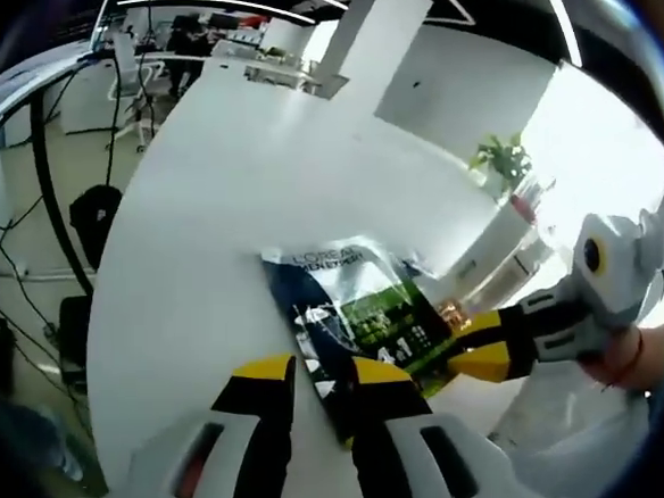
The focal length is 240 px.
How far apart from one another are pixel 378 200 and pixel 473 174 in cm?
134.7

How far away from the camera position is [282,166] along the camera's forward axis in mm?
302

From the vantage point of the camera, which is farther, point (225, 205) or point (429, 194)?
point (429, 194)

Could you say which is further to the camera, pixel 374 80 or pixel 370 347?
pixel 374 80

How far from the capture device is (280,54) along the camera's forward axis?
10.607 feet

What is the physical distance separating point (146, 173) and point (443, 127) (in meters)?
3.197

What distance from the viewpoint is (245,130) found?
1.161 ft

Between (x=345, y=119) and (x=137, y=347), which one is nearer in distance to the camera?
(x=137, y=347)

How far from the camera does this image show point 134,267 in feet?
0.415

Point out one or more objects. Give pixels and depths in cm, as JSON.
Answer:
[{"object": "white table", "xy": [240, 193], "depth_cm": 22.7}]

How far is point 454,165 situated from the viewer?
3.700ft

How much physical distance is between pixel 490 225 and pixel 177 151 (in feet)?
1.228

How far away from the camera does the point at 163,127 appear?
27.1 cm

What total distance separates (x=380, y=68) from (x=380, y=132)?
2.357m

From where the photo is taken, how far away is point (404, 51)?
2176mm

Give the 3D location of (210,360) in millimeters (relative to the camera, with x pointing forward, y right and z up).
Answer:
(114, -68, -64)

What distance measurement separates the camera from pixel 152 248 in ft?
0.471

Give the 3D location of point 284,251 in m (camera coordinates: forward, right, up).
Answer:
(0.196, -0.039, -0.002)
